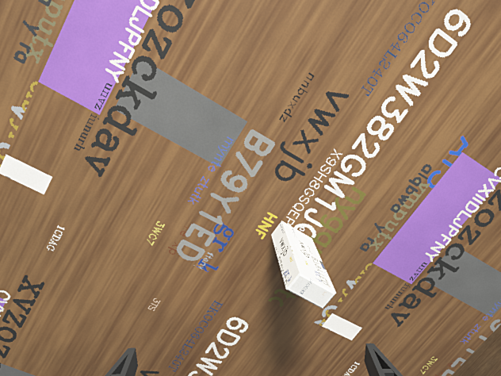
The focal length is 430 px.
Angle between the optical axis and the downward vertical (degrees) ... 23°
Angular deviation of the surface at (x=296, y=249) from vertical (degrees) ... 0°
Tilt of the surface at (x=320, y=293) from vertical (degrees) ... 90°
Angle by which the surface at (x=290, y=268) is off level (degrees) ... 90°
